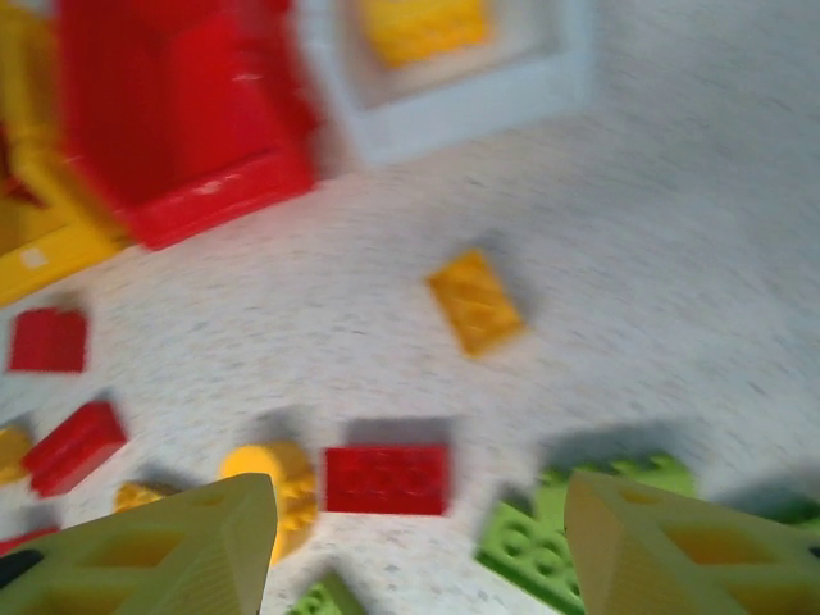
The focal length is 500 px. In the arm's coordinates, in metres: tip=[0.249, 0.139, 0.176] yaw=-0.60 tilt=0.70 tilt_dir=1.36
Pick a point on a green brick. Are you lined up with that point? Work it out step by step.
Green brick: at (328, 596)
Going straight down, the gripper lands at: (521, 439)
Offset right in the image ~ -0.096 m
Offset up in the image ~ -0.078 m
Image right, in the arm's axes = (cos(yaw), sin(yaw)) = (cos(-0.60), sin(-0.60)) = (0.825, -0.565)
Image up, in the arm's axes = (-sin(yaw), cos(yaw)) = (0.565, 0.825)
Move = offset right * image right + offset up * image up = -0.096 * (0.825, -0.565) + (-0.078) * (0.565, 0.825) = (-0.123, -0.010) m
New position = tip + move = (0.249, 0.139) + (-0.123, -0.010) = (0.126, 0.129) m
Length of the move = sqrt((-0.123)**2 + (-0.010)**2) = 0.123 m
Lined up (within 0.02 m)? 0.123 >= 0.02, so no
